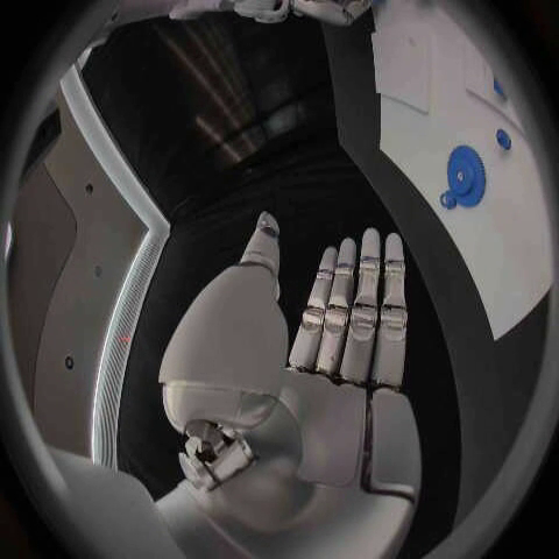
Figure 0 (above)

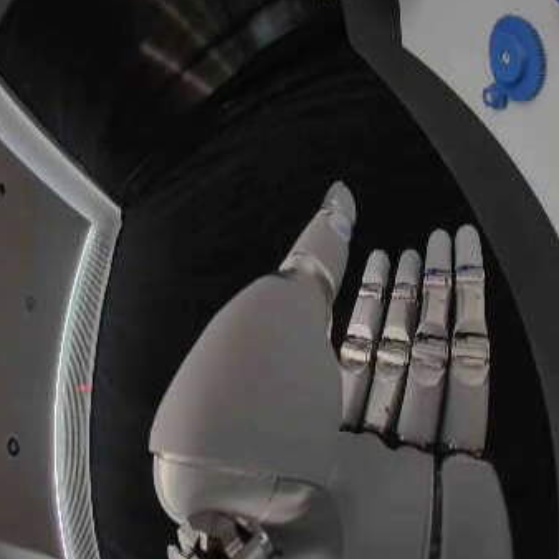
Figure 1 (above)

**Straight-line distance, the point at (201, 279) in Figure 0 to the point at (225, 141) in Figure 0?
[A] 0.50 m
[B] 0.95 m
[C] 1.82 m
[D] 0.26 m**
B

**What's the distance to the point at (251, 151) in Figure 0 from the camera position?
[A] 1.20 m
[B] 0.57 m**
A

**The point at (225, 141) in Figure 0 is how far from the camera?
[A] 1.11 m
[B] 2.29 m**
A

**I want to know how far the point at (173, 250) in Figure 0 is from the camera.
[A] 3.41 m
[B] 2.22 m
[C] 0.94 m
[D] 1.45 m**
D

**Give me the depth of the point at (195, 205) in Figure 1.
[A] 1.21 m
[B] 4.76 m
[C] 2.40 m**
A

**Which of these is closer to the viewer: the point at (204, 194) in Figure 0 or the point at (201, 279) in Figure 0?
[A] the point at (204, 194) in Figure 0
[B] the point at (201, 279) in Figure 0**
B

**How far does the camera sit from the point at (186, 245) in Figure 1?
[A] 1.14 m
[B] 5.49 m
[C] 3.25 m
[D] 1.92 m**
A

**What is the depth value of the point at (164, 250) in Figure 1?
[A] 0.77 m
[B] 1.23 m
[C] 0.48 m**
B

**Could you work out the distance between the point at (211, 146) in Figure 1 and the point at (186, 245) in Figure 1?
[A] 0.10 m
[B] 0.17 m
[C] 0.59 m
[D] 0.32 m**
C

